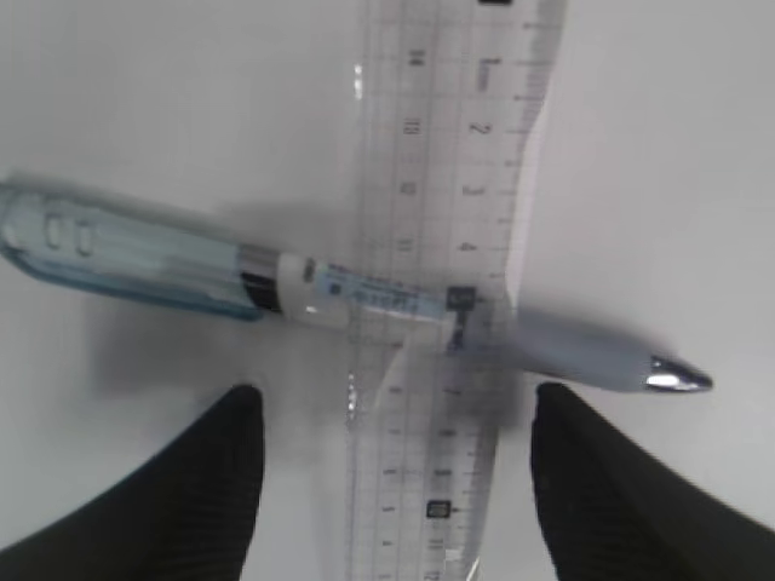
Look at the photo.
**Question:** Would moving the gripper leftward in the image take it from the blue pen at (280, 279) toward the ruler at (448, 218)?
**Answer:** No.

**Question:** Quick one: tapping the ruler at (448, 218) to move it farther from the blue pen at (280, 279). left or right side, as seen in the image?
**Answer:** Left.

